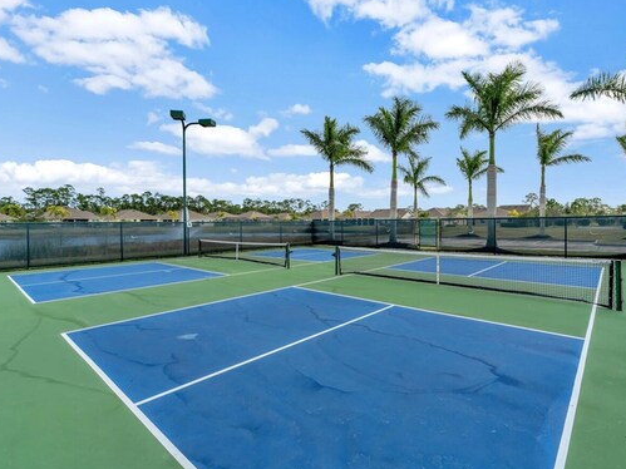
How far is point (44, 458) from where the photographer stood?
321cm

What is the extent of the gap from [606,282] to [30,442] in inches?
514

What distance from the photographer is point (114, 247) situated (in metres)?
17.7

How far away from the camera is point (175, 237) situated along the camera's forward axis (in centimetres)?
1945

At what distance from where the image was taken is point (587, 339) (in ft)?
17.8

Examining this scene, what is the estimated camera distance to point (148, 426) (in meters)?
3.57

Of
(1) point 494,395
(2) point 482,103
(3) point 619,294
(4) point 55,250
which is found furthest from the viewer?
(2) point 482,103

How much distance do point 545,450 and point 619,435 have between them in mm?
838

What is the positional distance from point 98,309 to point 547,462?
8710 mm

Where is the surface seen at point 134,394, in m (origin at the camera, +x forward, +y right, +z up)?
(4.28, -2.00, -1.83)

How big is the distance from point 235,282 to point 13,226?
34.2ft

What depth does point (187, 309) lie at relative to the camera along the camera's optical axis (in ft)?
26.8

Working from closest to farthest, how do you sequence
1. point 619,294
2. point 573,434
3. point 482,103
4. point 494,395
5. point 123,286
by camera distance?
point 573,434
point 494,395
point 619,294
point 123,286
point 482,103

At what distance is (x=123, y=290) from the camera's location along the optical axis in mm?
10502

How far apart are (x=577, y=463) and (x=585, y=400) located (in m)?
1.23

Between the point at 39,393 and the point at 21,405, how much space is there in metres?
0.28

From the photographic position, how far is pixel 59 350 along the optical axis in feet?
19.2

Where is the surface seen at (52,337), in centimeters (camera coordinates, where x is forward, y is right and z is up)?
(649, -438, -175)

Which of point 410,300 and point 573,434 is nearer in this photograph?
point 573,434

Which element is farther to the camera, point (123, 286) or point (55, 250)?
point (55, 250)

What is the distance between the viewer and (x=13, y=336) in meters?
6.65

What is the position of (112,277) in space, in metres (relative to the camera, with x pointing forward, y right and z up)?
(12.95, -6.82, -1.49)

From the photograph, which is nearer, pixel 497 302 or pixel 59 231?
pixel 497 302
